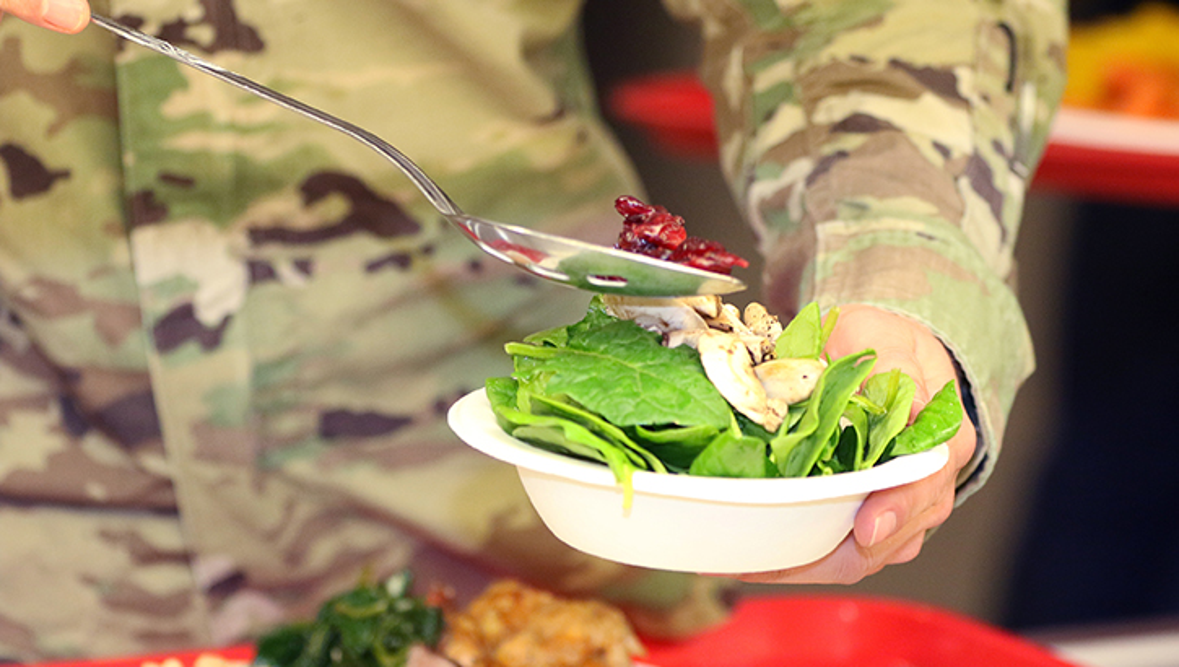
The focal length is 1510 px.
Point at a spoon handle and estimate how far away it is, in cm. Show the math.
Pixel: (293, 106)
Endpoints: (91, 15), (459, 210)
Apparent size = sqrt((459 - 91)^2 + (210 - 15)^2) = 416 px
True size ≈ 14.9 cm
Depth = focal length * true size / apparent size = 1510 * 14.9 / 416 = 54.1 cm
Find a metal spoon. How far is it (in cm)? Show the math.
Pixel: (477, 230)
Endpoints: (91, 20), (740, 288)
Apparent size = sqrt((740 - 91)^2 + (288 - 20)^2) = 702 px
True size ≈ 22.7 cm
Depth = focal length * true size / apparent size = 1510 * 22.7 / 702 = 48.8 cm
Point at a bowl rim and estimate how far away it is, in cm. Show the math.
Pixel: (687, 487)
Endpoints: (452, 428), (940, 467)
Apparent size = sqrt((940 - 452)^2 + (467 - 428)^2) = 490 px
True size ≈ 14.7 cm
Depth = focal length * true size / apparent size = 1510 * 14.7 / 490 = 45.3 cm
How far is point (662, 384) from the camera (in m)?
0.47
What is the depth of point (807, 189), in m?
0.64
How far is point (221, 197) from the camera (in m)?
0.71
